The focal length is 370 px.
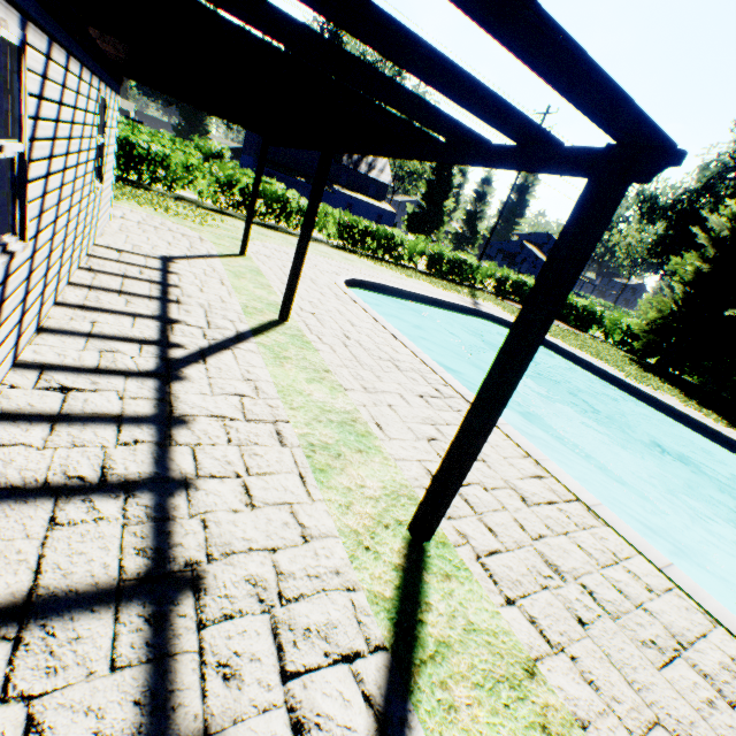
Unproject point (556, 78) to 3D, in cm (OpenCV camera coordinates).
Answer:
(83, -128, 163)

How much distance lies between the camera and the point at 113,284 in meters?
5.65

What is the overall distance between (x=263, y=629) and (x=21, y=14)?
4457 mm

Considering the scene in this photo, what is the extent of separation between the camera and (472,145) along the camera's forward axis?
3.04 meters

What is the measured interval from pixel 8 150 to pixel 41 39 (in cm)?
126

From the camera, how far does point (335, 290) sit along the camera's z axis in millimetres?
10516

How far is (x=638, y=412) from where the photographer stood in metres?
12.8

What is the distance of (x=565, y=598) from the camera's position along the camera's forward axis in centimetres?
307

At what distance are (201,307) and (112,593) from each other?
4.79 m

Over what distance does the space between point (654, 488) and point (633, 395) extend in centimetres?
313

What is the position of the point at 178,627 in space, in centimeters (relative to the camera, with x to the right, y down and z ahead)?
(-101, 138, 196)

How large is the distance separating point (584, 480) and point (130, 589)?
39.6ft

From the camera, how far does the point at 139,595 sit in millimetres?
2037

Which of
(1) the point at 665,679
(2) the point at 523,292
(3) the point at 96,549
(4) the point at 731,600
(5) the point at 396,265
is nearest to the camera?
(3) the point at 96,549

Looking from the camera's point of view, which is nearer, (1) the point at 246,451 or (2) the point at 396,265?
(1) the point at 246,451

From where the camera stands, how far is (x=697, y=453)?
11.4 m

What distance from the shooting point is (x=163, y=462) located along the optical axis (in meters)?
2.91

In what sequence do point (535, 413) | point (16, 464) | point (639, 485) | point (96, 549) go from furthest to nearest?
1. point (535, 413)
2. point (639, 485)
3. point (16, 464)
4. point (96, 549)

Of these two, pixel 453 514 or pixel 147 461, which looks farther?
pixel 453 514

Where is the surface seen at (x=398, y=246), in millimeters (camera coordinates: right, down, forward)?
(1856, -7387, 22406)

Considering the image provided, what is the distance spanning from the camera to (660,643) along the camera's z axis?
2.99 metres

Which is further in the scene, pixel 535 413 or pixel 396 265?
pixel 396 265

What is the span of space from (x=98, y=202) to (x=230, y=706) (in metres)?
8.27
